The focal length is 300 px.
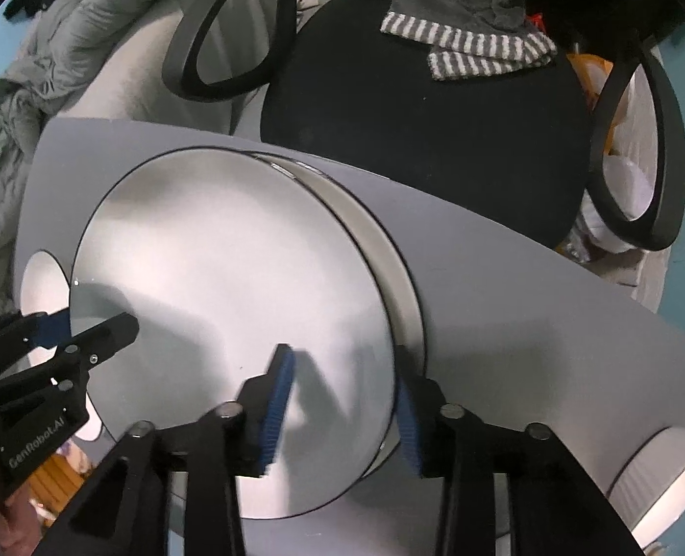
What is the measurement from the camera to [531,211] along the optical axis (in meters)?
0.32

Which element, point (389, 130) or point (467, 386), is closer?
point (467, 386)

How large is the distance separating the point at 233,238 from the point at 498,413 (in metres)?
0.16

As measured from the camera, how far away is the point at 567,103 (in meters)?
0.29

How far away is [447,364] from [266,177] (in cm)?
11.7

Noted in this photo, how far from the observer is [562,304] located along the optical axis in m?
0.12

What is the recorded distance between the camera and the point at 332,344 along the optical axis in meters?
0.12

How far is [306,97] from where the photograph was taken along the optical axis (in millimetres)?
361

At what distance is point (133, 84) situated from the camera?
469 mm

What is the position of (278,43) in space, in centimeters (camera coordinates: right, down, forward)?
(-9.9, -36.4, 35.5)

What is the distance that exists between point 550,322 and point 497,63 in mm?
370

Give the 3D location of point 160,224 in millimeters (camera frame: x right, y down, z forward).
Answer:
(-89, -26, 127)

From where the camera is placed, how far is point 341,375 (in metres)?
0.12

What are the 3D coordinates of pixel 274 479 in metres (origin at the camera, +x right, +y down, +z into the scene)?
(-0.031, 0.093, 0.114)

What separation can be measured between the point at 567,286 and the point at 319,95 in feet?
1.23

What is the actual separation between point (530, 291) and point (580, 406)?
8.4cm

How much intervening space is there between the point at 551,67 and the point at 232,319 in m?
0.51

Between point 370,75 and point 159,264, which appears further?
point 370,75

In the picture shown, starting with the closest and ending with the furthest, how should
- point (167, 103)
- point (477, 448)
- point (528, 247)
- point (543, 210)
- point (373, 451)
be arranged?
point (477, 448) → point (373, 451) → point (528, 247) → point (543, 210) → point (167, 103)

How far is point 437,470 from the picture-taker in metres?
0.06

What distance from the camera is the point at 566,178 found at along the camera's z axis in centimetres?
30.2

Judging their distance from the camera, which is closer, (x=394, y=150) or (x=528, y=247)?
(x=528, y=247)

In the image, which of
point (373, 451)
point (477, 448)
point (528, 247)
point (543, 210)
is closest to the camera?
point (477, 448)
